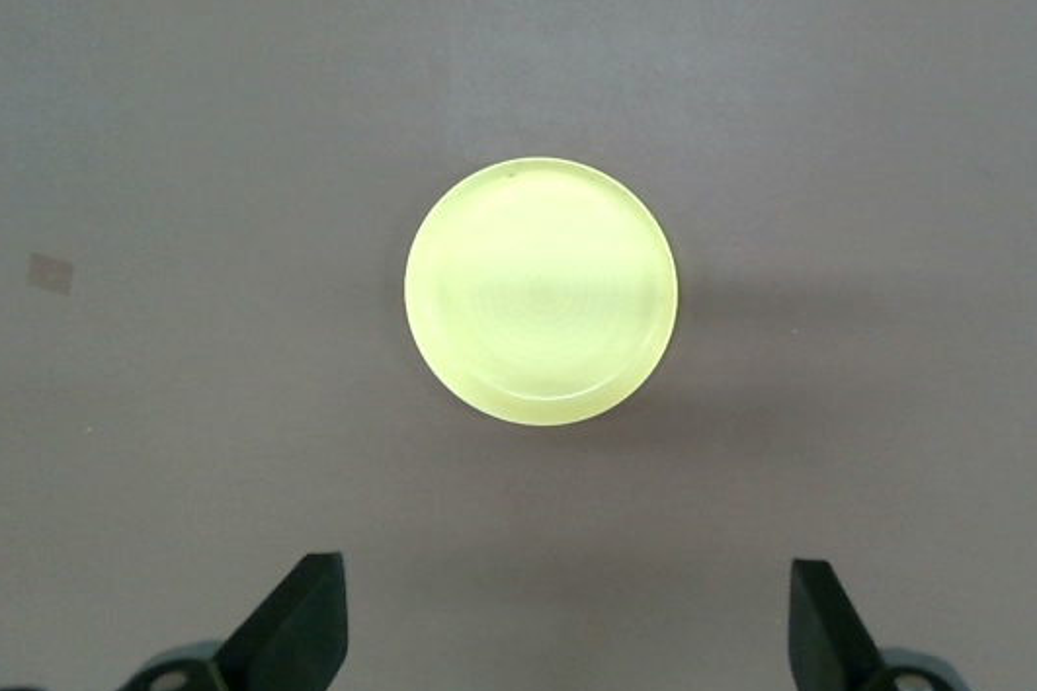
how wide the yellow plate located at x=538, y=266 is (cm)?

18.6 cm

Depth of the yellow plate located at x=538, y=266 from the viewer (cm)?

52.5 cm

